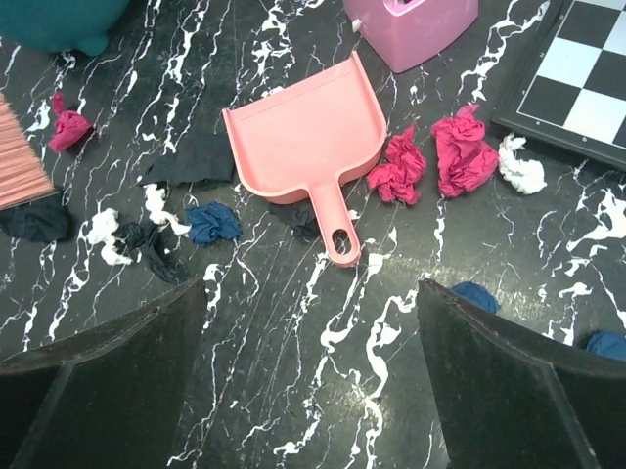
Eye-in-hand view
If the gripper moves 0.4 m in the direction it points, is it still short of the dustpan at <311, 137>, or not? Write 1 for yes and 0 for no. 0
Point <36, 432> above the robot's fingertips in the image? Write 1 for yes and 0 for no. 0
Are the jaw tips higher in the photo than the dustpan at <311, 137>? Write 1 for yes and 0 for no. 0
